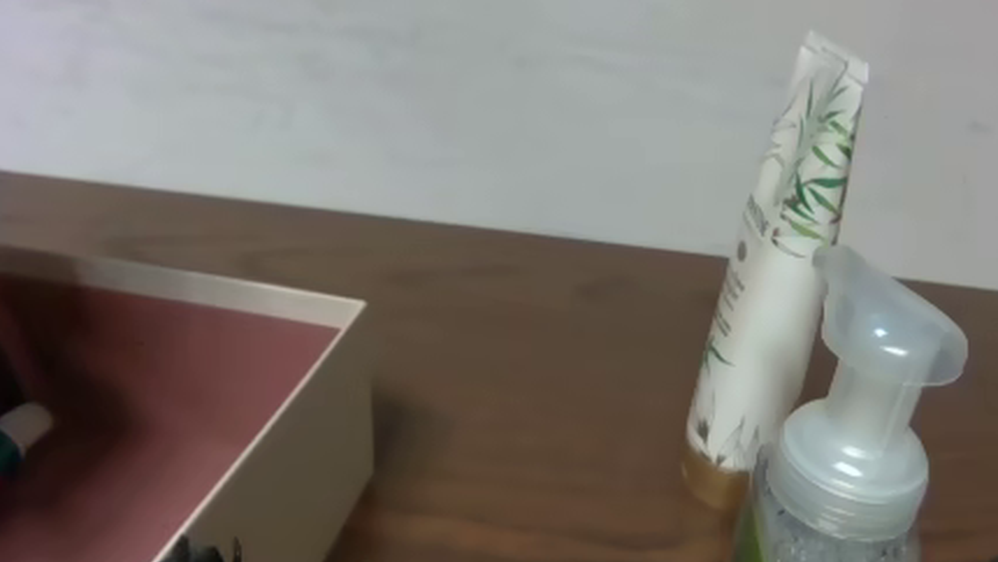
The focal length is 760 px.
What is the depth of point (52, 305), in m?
0.325
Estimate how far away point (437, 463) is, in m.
0.367
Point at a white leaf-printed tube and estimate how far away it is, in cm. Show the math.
Position in the image: (757, 351)
Opposite edges: (713, 505), (843, 52)
Size in pixels = sqrt((843 - 713)**2 + (505 - 52)**2) = 471 px
Physical size ~ 20.3 cm
Depth = focal length * physical size / size in pixels = 760 * 20.3 / 471 = 32.8 cm
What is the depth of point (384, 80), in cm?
55.0
